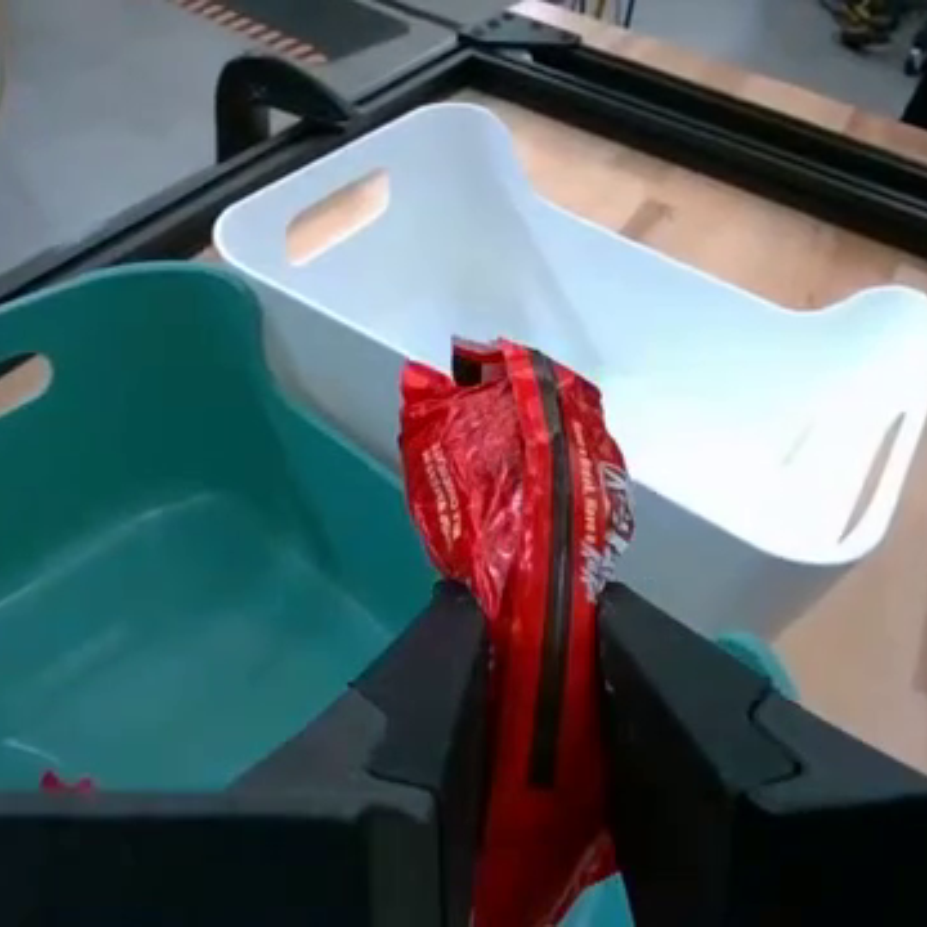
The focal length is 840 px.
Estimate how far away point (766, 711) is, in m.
0.070
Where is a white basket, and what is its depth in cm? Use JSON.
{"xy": [763, 395], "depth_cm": 29.9}
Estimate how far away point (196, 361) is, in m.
0.232
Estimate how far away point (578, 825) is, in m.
0.091
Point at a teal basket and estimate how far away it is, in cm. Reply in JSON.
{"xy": [75, 601], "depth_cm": 23.4}
